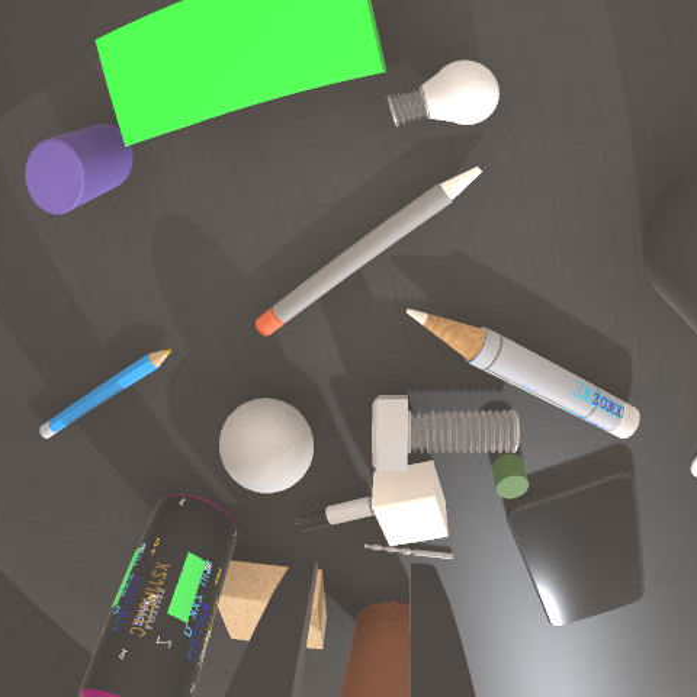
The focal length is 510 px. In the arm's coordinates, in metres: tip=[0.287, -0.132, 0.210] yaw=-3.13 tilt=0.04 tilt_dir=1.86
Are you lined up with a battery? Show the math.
Battery: at (336, 514)
Going straight down, the gripper lands at: (379, 348)
Offset right in the image ~ -0.024 m
Offset up in the image ~ -0.099 m
Image right, in the arm's axes = (cos(yaw), sin(yaw)) = (cos(-3.13), sin(-3.13)) = (-1.000, -0.012)
Image up, in the arm's axes = (-sin(yaw), cos(yaw)) = (0.012, -1.000)
Move = offset right * image right + offset up * image up = -0.024 * (-1.000, -0.012) + (-0.099) * (0.012, -1.000) = (0.023, 0.099) m
Goal = tip + move = (0.287, -0.132) + (0.023, 0.099) = (0.310, -0.033) m
Distance to move = sqrt(0.023**2 + 0.099**2) = 0.102 m
Lined up (within 0.02 m)? 0.102 >= 0.02, so no
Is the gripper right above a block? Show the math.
Block: at (410, 504)
Going straight down, the gripper lands at: (379, 348)
Offset right in the image ~ 0.014 m
Offset up in the image ~ -0.069 m
Image right, in the arm's axes = (cos(yaw), sin(yaw)) = (cos(-3.13), sin(-3.13)) = (-1.000, -0.012)
Image up, in the arm's axes = (-sin(yaw), cos(yaw)) = (0.012, -1.000)
Move = offset right * image right + offset up * image up = 0.014 * (-1.000, -0.012) + (-0.069) * (0.012, -1.000) = (-0.015, 0.069) m
Goal = tip + move = (0.287, -0.132) + (-0.015, 0.069) = (0.272, -0.063) m
Distance to move = sqrt((-0.015)**2 + 0.069**2) = 0.071 m
Lined up (within 0.02 m)? 0.071 >= 0.02, so no
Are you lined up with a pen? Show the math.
Pen: at (366, 250)
Going straight down, the gripper lands at: (379, 348)
Offset right in the image ~ -0.003 m
Offset up in the image ~ 0.047 m
Image right, in the arm's axes = (cos(yaw), sin(yaw)) = (cos(-3.13), sin(-3.13)) = (-1.000, -0.012)
Image up, in the arm's axes = (-sin(yaw), cos(yaw)) = (0.012, -1.000)
Move = offset right * image right + offset up * image up = -0.003 * (-1.000, -0.012) + 0.047 * (0.012, -1.000) = (0.004, -0.047) m
Goal = tip + move = (0.287, -0.132) + (0.004, -0.047) = (0.291, -0.179) m
Distance to move = sqrt(0.004**2 + (-0.047)**2) = 0.047 m
Lined up (within 0.02 m)? 0.047 >= 0.02, so no
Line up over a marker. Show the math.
Marker: at (533, 373)
Going straight down, the gripper lands at: (379, 348)
Offset right in the image ~ 0.065 m
Offset up in the image ~ -0.003 m
Image right, in the arm's axes = (cos(yaw), sin(yaw)) = (cos(-3.13), sin(-3.13)) = (-1.000, -0.012)
Image up, in the arm's axes = (-sin(yaw), cos(yaw)) = (0.012, -1.000)
Move = offset right * image right + offset up * image up = 0.065 * (-1.000, -0.012) + (-0.003) * (0.012, -1.000) = (-0.065, 0.002) m
Goal = tip + move = (0.287, -0.132) + (-0.065, 0.002) = (0.222, -0.130) m
Distance to move = sqrt((-0.065)**2 + 0.002**2) = 0.065 m
Lined up already (within 0.02 m)? 0.065 >= 0.02, so no
